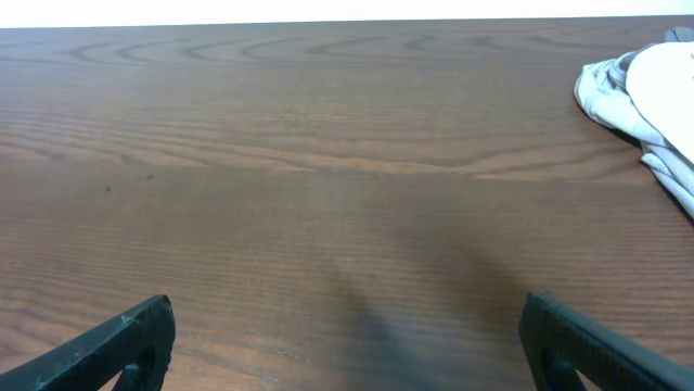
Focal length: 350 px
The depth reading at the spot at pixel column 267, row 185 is 32 centimetres.
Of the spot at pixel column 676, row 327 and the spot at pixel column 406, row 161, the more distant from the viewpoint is the spot at pixel column 406, row 161.
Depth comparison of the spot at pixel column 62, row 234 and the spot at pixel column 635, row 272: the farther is the spot at pixel column 62, row 234.
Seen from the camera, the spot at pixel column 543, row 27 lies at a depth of 50 centimetres.
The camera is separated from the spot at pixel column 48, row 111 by 44 centimetres.
